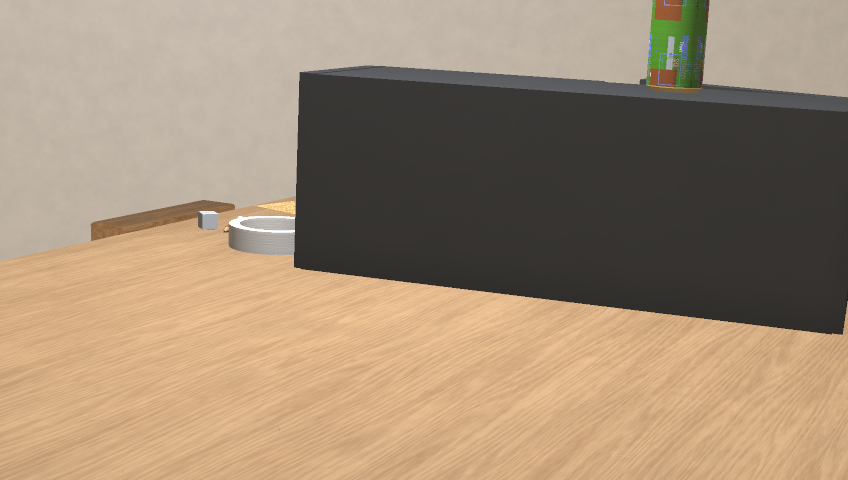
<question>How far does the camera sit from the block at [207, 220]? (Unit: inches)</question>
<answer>58.2 inches.</answer>
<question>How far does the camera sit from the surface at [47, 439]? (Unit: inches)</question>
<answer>31.1 inches.</answer>
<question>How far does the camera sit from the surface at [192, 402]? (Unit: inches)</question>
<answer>34.4 inches.</answer>
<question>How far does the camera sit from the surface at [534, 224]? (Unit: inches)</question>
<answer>47.7 inches.</answer>
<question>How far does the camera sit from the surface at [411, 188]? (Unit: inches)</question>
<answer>49.1 inches.</answer>
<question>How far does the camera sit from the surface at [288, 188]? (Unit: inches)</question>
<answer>169.9 inches.</answer>
